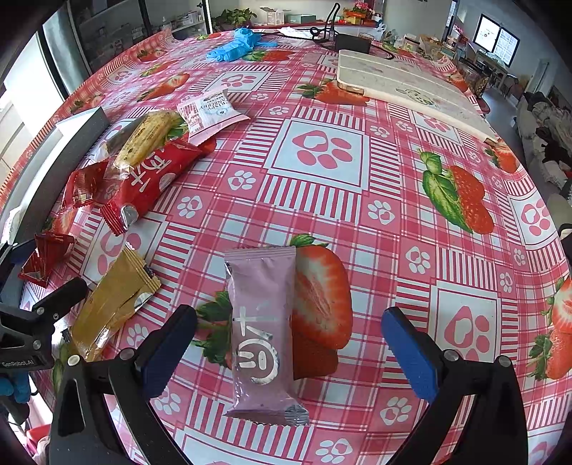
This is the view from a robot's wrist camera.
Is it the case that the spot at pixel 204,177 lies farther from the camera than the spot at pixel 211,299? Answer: Yes
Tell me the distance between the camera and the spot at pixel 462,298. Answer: 0.111 meters
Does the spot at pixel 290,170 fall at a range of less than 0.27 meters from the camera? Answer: Yes
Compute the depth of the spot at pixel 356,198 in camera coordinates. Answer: 0.141 meters
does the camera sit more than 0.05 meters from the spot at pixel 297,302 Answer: Yes
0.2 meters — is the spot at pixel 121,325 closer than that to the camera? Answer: Yes
